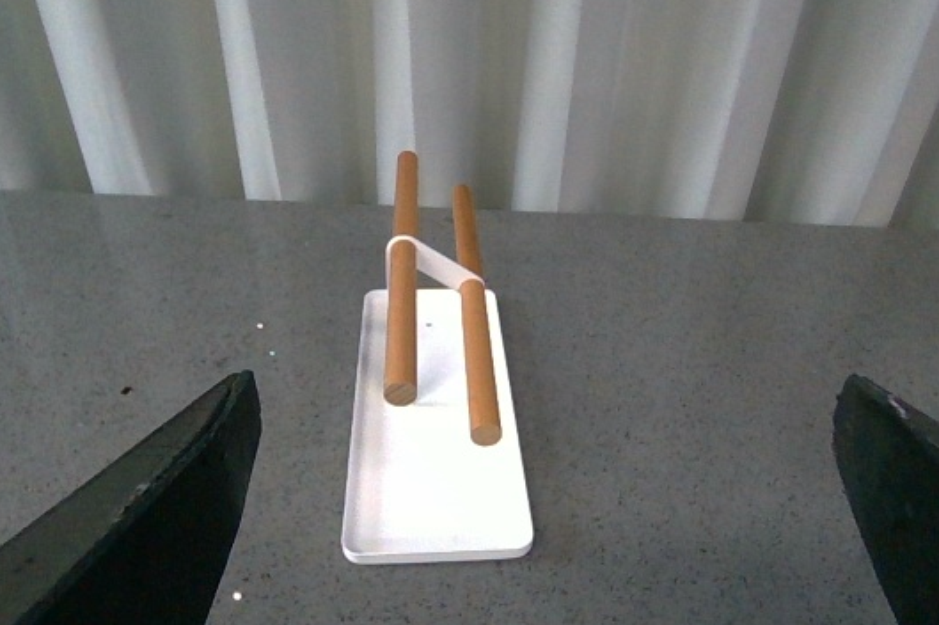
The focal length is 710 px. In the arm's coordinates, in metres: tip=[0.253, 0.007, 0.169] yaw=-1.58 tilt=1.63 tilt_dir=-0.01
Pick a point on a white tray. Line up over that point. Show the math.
White tray: pixel (437, 512)
Going straight down, the gripper lands: below the image
Gap right in the image ≈ -0.023 m
Gap up in the image ≈ 0.216 m
Image right, in the arm's axes = (cos(yaw), sin(yaw)) = (cos(-1.58), sin(-1.58)) = (-0.009, -1.000)
Image up, in the arm's axes = (-sin(yaw), cos(yaw)) = (1.000, -0.009)
Move = gap right * image right + gap up * image up = -0.023 * (-0.009, -1.000) + 0.216 * (1.000, -0.009) = (0.216, 0.021) m
Target = tip + move = (0.253, 0.007) + (0.216, 0.021) = (0.469, 0.028) m
Distance to move = sqrt(0.216^2 + 0.021^2) = 0.217 m
Lined up before the move (within 0.02 m)? 0.217 >= 0.02, so no
